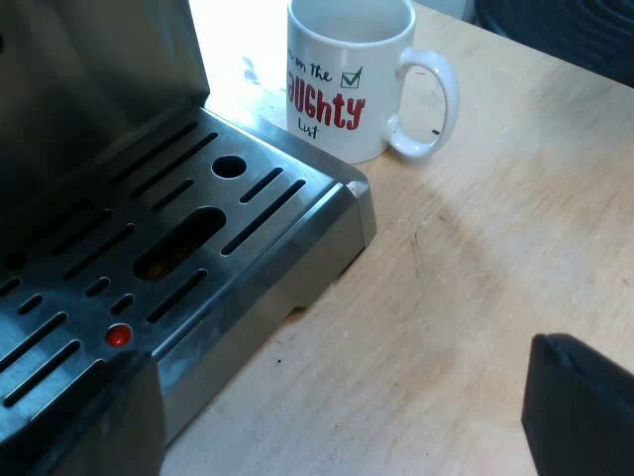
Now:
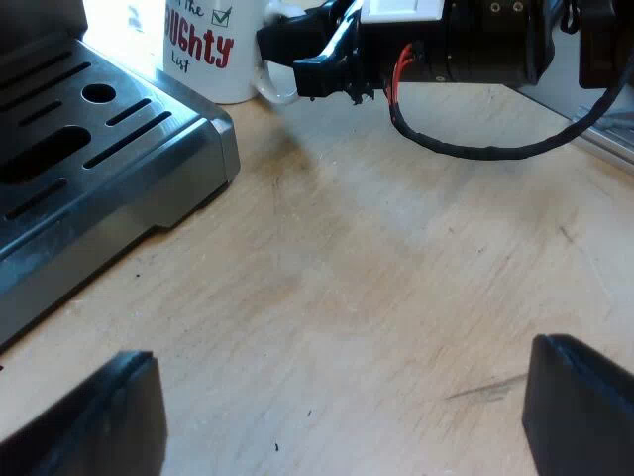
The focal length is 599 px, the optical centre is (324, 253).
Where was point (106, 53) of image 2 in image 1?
[231, 119]
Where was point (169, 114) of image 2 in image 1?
[303, 182]
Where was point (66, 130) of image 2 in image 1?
[200, 212]
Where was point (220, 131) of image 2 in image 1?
[357, 195]
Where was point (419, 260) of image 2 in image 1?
[592, 322]
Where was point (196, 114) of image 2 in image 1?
[331, 179]
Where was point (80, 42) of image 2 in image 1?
[204, 110]
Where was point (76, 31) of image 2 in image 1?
[199, 98]
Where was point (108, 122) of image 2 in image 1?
[242, 199]
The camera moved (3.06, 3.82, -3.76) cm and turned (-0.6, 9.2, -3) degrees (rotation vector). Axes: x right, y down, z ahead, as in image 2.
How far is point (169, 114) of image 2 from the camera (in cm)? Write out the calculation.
Same point in image 1: (303, 182)
Lens distortion: small
With the camera's turn undone = (303, 182) rotated by (0.6, -9.2, 3) degrees = (209, 171)
Disparity in y = 171 - 114 = 57 px
Pixels from centre = 171 - 253 = -82 px
Depth = (focal length × move down - pixels from centre × move ahead) / disparity = (599 × 3.82 - (-82) × (-3.76)) / 57 = (2288.18 - 308.32) / 57 = 1979.86 / 57 = 34.7 cm
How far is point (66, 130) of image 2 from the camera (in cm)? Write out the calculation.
Same point in image 1: (200, 212)
Lens distortion: small
With the camera's turn undone = (200, 212) rotated by (0.6, -9.2, 3) degrees = (98, 194)
Disparity in y = 194 - 130 = 64 px
Pixels from centre = 194 - 253 = -59 px
Depth = (focal length × move down - pixels from centre × move ahead) / disparity = (599 × 3.82 - (-59) × (-3.76)) / 64 = (2288.18 - 221.84) / 64 = 2066.34 / 64 = 32.3 cm
